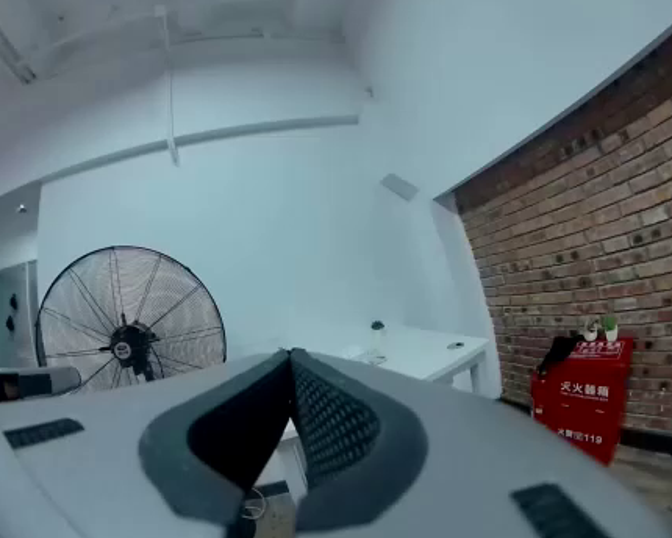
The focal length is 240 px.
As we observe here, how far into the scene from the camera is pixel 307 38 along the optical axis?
4.375 feet

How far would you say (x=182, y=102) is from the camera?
3.346ft

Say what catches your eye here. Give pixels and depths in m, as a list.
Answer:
- table (421, 354): 0.866 m

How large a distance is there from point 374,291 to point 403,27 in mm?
1527

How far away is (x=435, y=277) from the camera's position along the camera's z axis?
1.38m

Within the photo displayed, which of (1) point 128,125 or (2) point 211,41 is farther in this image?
(2) point 211,41

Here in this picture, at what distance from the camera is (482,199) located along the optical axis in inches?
46.15

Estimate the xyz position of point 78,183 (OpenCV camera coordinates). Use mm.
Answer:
(-1475, -448, 825)

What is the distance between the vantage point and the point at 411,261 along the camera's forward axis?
1.40 meters

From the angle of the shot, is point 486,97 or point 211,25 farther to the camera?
point 211,25

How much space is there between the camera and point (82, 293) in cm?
56.6

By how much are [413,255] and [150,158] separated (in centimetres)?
165.0

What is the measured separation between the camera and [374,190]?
139.4 cm

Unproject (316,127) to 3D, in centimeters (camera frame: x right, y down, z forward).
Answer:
(-10.3, -89.4, 133.2)

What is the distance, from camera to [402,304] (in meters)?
1.35

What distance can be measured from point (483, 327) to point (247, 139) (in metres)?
1.76

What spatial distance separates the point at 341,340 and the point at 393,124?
1.32 m
